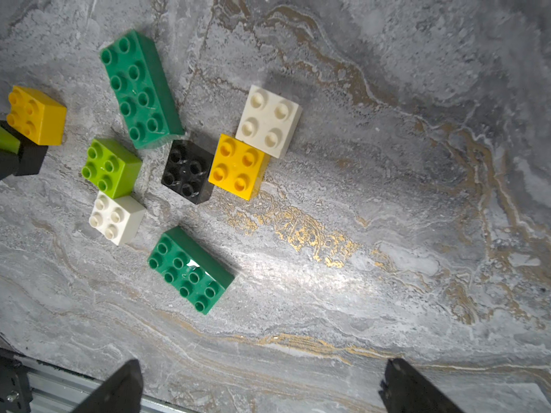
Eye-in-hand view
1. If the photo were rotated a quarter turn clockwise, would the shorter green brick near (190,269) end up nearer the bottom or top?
top
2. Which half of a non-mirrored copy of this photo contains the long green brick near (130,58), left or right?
left
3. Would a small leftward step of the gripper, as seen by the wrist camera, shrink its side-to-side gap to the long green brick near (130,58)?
yes
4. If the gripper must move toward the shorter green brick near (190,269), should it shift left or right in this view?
left
